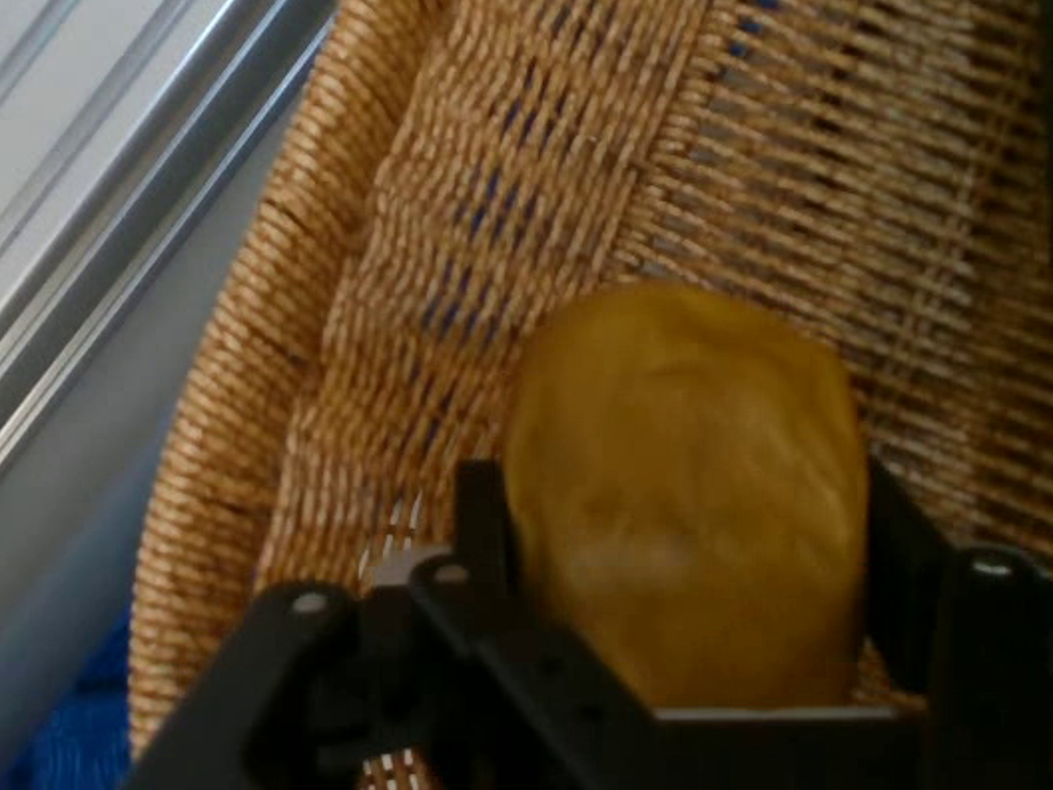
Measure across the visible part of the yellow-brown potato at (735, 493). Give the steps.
Actual size ≈ 4.7 cm
Opposite edges: (507, 493), (868, 493)
Size in the image = 868 - 507 = 361 px
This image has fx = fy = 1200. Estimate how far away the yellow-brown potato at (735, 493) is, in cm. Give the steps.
Distance = focal length · actual size / size in the image = 1200 · 4.7 / 361 = 15.6 cm
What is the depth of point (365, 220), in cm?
21.9
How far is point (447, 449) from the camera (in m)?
0.230
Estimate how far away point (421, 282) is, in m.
0.226
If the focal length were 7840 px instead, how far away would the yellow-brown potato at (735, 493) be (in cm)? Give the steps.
Distance = focal length · actual size / size in the image = 7840 · 4.7 / 361 = 102.1 cm
